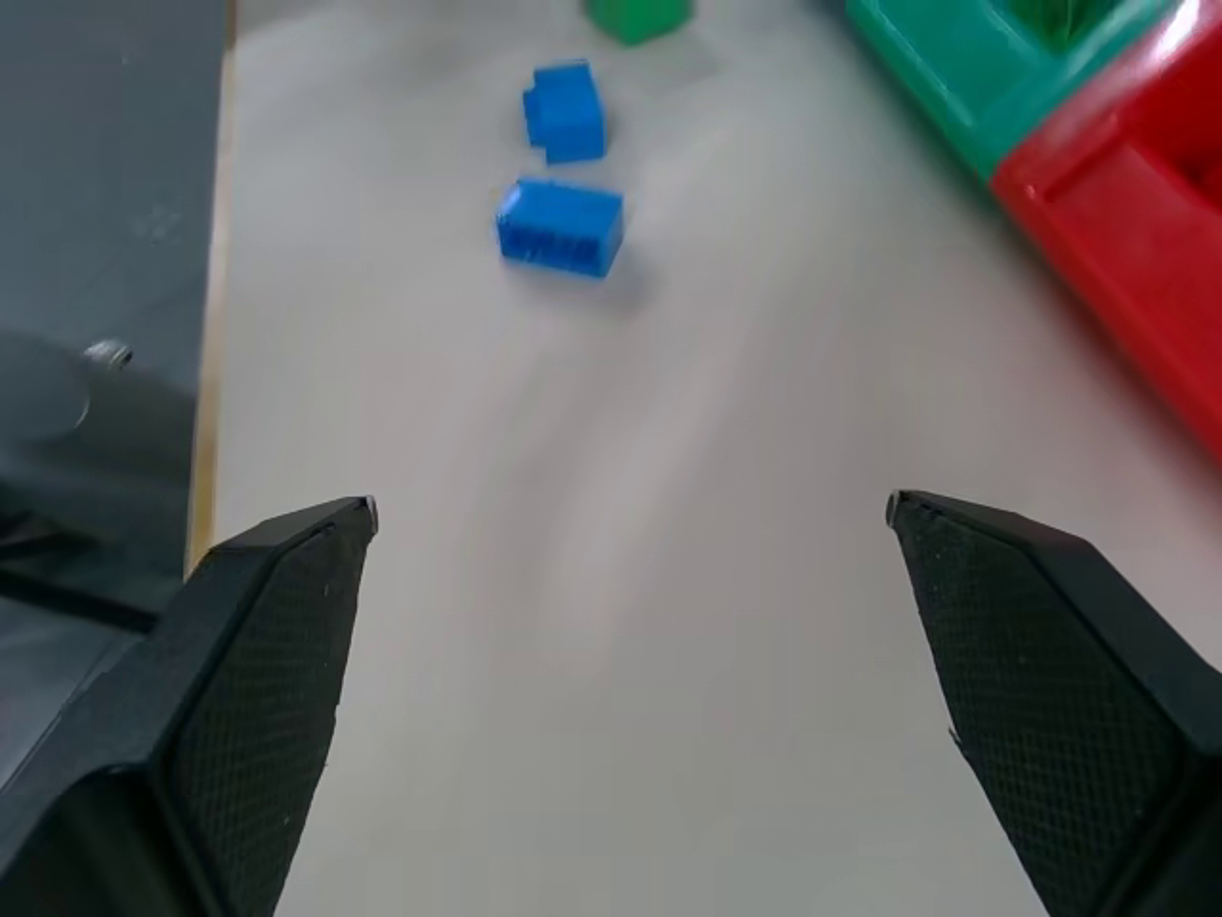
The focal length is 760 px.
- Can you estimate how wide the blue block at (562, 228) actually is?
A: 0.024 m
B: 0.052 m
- A
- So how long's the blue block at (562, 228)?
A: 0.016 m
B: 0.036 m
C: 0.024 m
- B
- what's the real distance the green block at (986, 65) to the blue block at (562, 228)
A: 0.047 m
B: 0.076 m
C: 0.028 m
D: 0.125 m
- D
